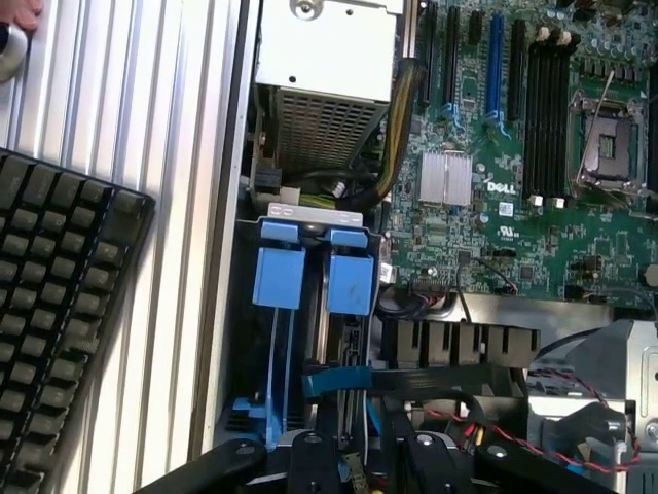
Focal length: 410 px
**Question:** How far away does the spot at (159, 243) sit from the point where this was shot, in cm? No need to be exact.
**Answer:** approximately 33 cm

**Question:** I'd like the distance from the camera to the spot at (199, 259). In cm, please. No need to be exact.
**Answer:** approximately 33 cm

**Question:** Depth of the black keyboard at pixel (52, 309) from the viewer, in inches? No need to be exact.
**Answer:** approximately 11 in

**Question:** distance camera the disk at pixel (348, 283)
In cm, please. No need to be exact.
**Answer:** approximately 19 cm

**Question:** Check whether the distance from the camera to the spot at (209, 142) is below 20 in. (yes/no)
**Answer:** yes

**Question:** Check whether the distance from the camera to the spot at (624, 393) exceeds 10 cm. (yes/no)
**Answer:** yes

